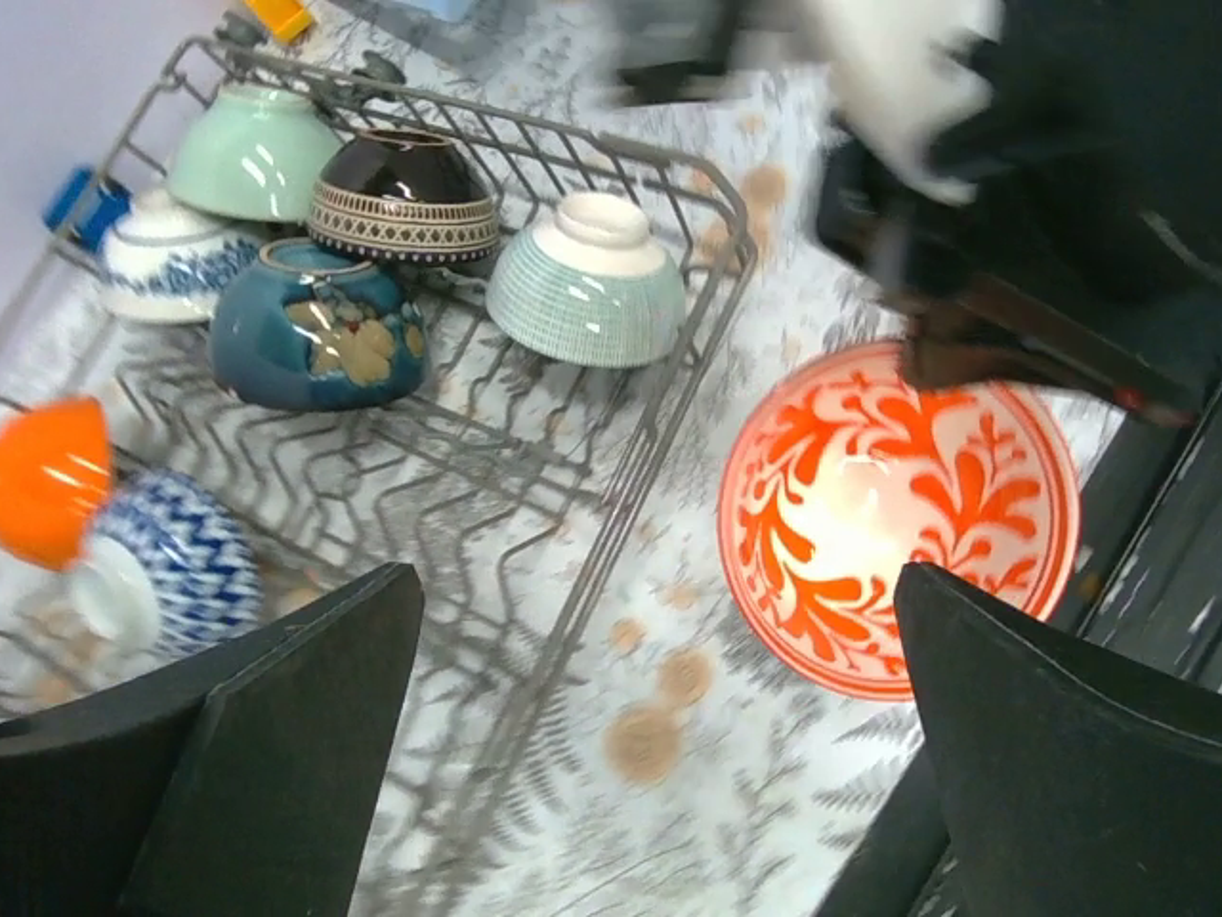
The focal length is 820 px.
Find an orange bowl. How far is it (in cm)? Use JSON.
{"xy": [886, 476], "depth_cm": 29.9}
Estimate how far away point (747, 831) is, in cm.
40.4
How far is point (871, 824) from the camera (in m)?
0.392
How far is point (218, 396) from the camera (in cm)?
57.3
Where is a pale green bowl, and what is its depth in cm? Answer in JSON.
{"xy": [256, 151], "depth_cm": 49.6}
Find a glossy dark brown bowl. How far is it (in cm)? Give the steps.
Location: (403, 205)
Edge pixels: (314, 196), (491, 196)
Size in the image = 491 - 314 = 177 px
Actual size ≈ 9.8 cm
Distance = focal length · actual size / size in the image = 820 · 9.8 / 177 = 45.4 cm
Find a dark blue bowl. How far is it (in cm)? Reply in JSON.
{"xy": [308, 310], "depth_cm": 42.9}
